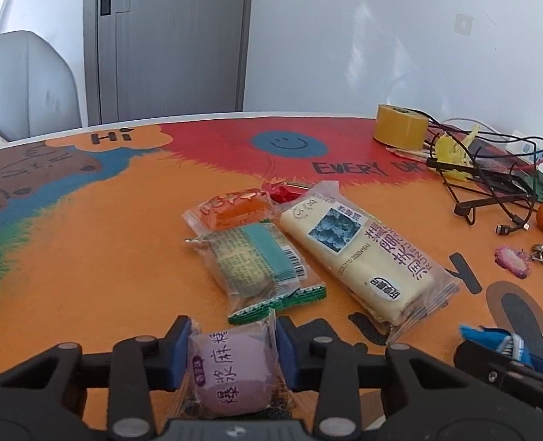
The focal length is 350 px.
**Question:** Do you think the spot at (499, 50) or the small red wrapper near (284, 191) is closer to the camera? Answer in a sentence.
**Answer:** Comparing how far the spot at (499, 50) and the small red wrapper near (284, 191) are from the camera, the nearer is the small red wrapper near (284, 191).

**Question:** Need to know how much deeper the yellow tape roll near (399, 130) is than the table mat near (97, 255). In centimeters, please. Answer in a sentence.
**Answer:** Relative to the table mat near (97, 255), the yellow tape roll near (399, 130) is further back by 25.0 cm.

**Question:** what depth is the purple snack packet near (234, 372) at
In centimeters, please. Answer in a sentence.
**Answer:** The distance from the camera to the purple snack packet near (234, 372) is 12.0 cm.

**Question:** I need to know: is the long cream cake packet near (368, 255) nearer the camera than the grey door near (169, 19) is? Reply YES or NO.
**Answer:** YES.

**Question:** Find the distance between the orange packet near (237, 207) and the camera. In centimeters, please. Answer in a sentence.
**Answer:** By my estimate, the orange packet near (237, 207) is 24.3 cm from the camera.

